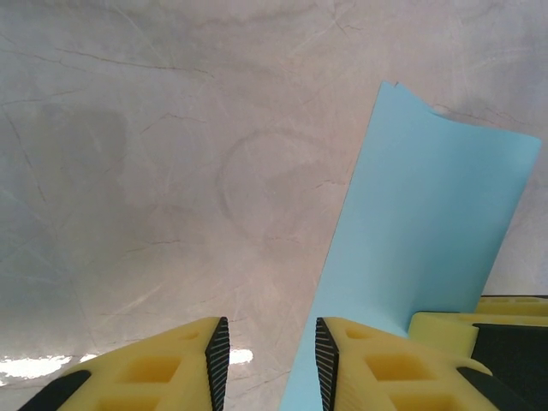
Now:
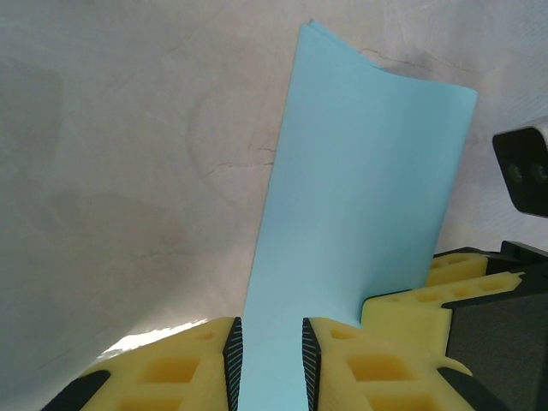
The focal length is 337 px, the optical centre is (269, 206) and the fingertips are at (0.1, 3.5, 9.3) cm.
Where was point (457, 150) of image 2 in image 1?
[516, 190]
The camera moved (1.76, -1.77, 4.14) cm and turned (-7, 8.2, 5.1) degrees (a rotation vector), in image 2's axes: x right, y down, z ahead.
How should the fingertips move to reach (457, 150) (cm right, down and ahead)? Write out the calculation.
Match in image 1: (516, 190)
Lens distortion: small
With the camera's turn undone = (516, 190) rotated by (7, -8.2, -5.1) degrees = (448, 133)
Disparity in y = 133 - 150 = -17 px
Pixels from centre = 133 - 206 = -73 px
Depth = (focal length * move down - pixels from centre * move ahead) / disparity = (337 * (-1.77) - (-73) * 4.14) / (-17) = (-596.49 - (-302.22)) / (-17) = -294.27 / (-17) = 17.3 cm
Right of the camera: about 9.8 cm
Down from the camera: about -2.9 cm
From the fingertips = (right, down, depth) - fingertips = (9.8, -2.9, 17.3) - (0.1, 3.5, 9.3) = (9.7, -6.4, 8.0) cm
Between the fingers? no
